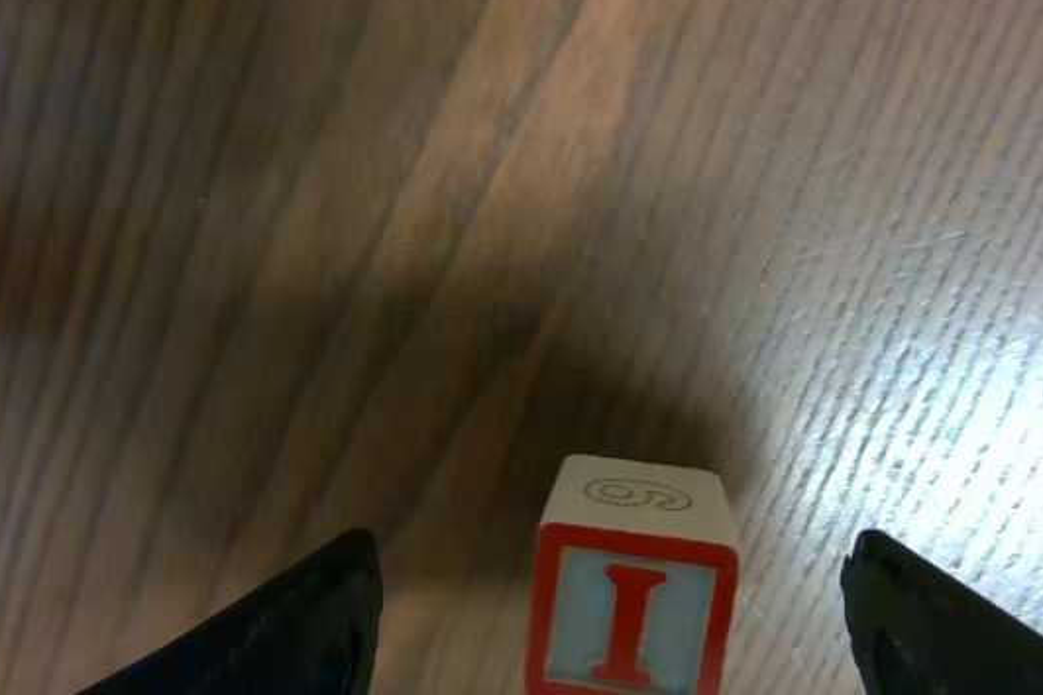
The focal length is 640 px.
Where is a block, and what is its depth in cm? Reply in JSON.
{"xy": [635, 564], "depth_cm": 9.2}
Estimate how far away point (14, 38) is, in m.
0.117
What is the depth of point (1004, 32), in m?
0.107
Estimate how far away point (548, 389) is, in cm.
12.2
